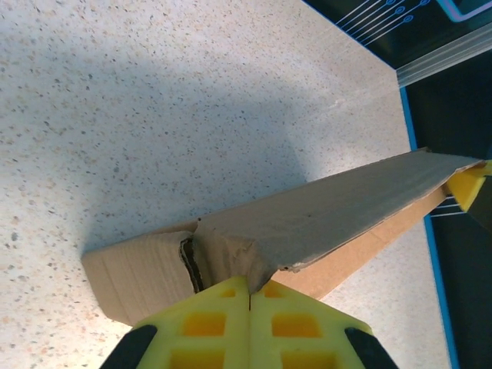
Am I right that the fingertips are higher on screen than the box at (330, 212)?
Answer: no
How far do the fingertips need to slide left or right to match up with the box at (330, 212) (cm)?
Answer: right: 3.5
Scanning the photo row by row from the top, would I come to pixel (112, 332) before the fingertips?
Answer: no
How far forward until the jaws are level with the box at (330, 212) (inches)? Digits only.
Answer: 1.7
